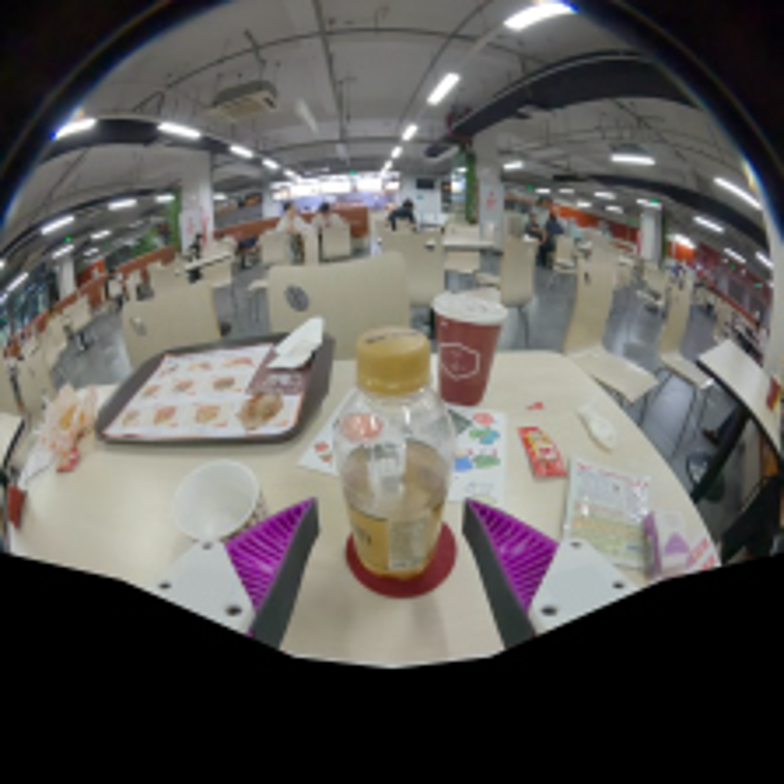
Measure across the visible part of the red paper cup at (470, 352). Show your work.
Real span ≈ 12.8 cm
Opposite edges: (470, 299), (470, 404)
Apparent span = 404 − 299 = 105 px
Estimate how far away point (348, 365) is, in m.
0.48
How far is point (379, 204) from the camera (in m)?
6.50
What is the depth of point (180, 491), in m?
0.19
